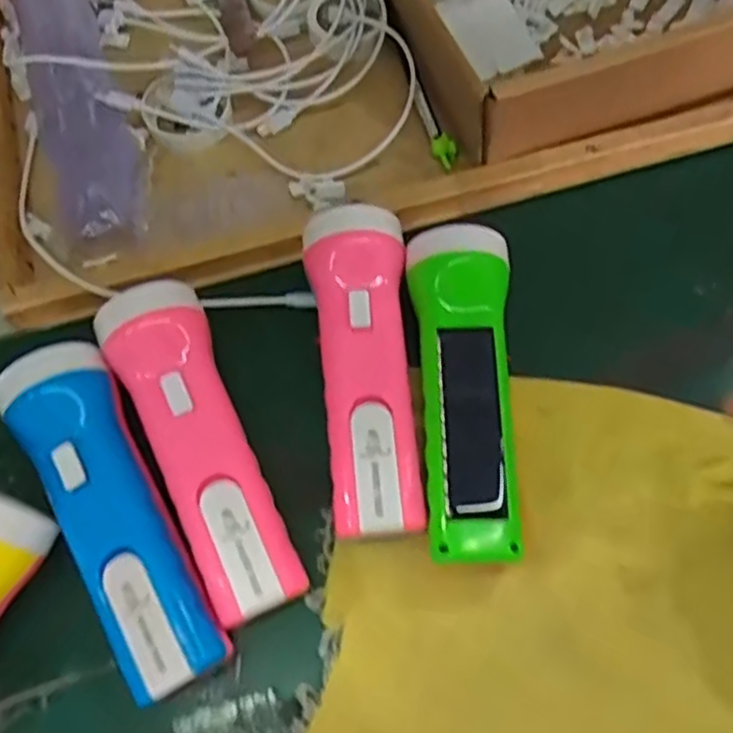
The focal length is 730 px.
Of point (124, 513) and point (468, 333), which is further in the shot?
point (468, 333)

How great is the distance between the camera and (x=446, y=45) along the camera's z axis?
38.9cm

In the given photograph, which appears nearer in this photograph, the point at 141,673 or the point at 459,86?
the point at 141,673

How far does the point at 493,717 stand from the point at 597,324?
0.887 feet

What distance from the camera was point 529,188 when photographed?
1.390ft

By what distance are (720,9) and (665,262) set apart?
0.601 feet

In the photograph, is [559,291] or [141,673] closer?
[141,673]

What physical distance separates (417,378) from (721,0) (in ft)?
1.099

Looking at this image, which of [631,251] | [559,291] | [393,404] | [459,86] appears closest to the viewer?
[393,404]

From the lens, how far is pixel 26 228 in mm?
410

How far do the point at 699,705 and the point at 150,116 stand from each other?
0.425m

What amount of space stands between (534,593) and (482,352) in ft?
0.375

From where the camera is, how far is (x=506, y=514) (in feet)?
1.054

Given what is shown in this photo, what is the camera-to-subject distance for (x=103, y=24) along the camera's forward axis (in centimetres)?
48.0

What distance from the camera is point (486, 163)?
414 millimetres

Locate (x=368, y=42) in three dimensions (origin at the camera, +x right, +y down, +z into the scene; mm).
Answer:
(1, -205, 461)

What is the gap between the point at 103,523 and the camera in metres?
0.319

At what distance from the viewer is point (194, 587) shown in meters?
0.319

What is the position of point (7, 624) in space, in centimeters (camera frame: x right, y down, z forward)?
(-16.7, 12.0, 33.9)

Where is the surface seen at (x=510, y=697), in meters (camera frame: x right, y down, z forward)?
(0.063, 0.145, 0.319)

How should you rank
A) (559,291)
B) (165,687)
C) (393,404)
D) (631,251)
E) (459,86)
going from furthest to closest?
(559,291), (631,251), (459,86), (393,404), (165,687)

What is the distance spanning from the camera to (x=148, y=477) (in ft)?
1.121

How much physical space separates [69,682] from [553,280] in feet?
1.184
